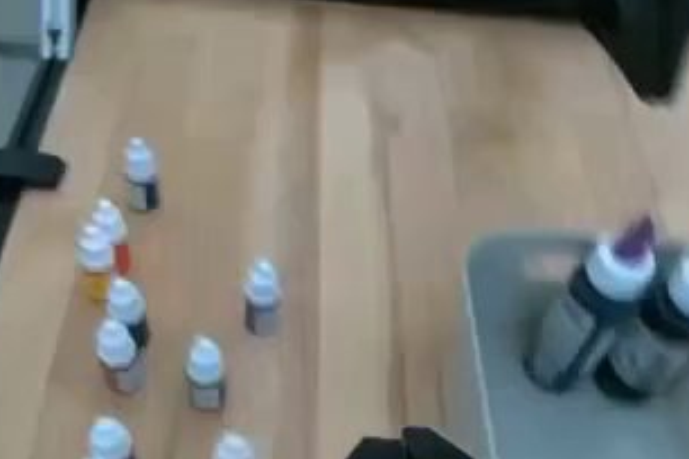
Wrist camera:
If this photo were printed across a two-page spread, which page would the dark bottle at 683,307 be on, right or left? right
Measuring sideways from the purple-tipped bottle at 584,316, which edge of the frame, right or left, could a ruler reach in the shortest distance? right
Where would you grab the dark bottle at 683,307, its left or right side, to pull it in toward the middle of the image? left
